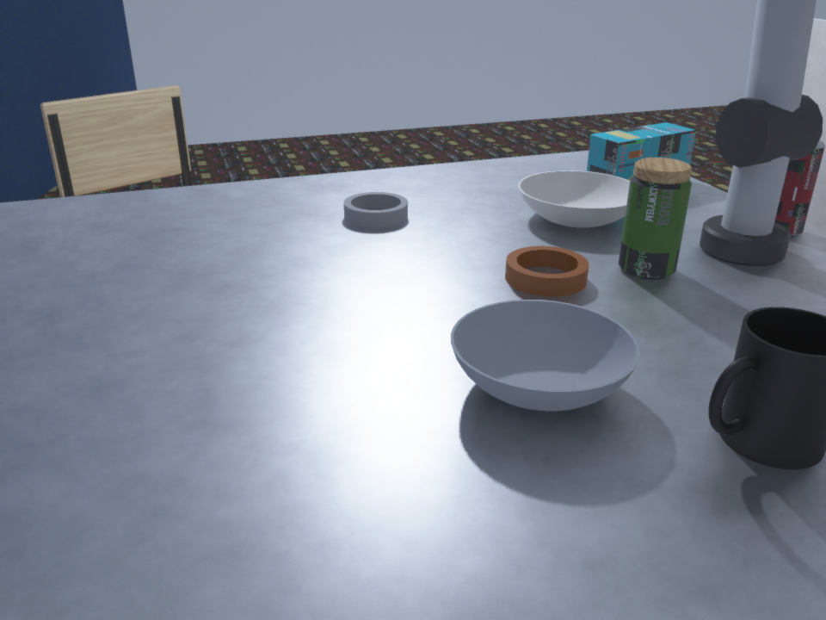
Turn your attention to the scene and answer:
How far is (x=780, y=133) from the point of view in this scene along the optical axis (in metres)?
0.893

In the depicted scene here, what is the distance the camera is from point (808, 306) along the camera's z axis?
0.861 metres

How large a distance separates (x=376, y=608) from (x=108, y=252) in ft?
2.307

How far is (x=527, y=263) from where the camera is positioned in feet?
3.127

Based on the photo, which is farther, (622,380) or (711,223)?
(711,223)

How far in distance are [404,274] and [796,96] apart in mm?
521

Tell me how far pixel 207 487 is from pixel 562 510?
272 millimetres

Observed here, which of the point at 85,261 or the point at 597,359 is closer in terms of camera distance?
the point at 597,359

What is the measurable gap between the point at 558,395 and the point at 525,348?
143mm

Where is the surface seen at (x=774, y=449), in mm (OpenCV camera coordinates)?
(290, 111, 593)

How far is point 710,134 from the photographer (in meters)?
5.352

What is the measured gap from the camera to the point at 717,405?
1.902ft

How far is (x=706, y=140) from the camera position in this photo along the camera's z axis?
5.194m

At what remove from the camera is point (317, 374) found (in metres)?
0.724

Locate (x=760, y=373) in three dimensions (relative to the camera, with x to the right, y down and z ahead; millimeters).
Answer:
(272, 50, 580)

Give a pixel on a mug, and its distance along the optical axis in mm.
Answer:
(775, 389), 574 mm

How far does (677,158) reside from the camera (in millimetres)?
1251

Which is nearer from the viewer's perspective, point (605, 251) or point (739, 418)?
point (739, 418)
